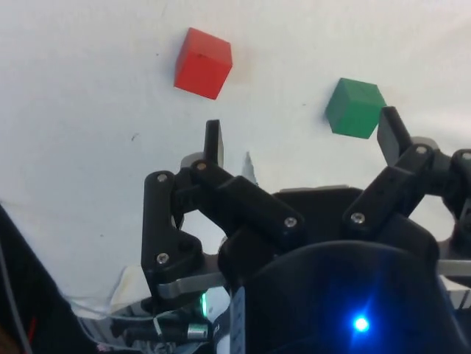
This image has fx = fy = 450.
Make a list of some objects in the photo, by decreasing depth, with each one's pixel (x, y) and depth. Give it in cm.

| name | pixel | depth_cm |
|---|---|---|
| green cube | [354, 108] | 51.9 |
| red cube | [204, 62] | 46.8 |

